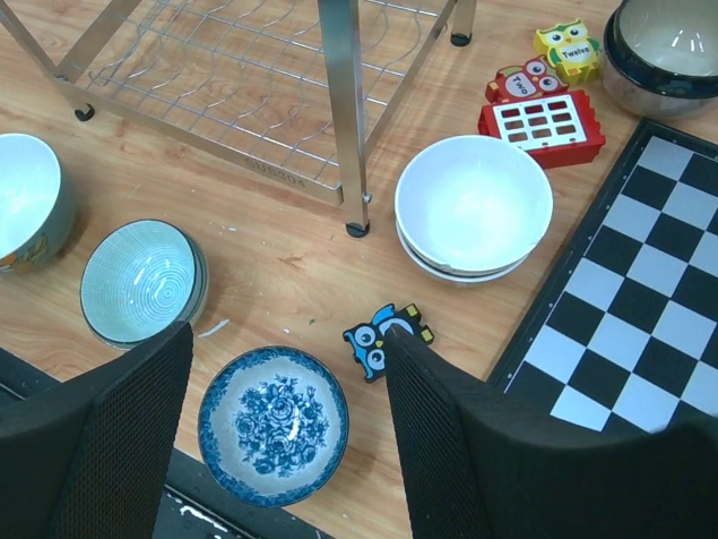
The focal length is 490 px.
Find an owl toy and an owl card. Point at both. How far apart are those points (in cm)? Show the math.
Owl toy: at (564, 42), depth ≈ 50.4 cm
Owl card: at (524, 82), depth ≈ 49.4 cm
Difference across the image ≈ 6.6 cm
Depth difference = 50.4 - 49.4 = 1.0 cm
Straight-line distance = √(difference across the image² + depth difference²) = √(6.6² + 1.0²) = 6.7 cm
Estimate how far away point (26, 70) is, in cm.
65.4
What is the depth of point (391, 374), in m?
0.131
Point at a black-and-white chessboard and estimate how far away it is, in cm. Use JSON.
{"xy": [647, 348], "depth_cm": 38.1}
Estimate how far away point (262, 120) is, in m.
0.555
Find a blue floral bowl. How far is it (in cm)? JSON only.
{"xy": [275, 418], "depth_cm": 42.0}
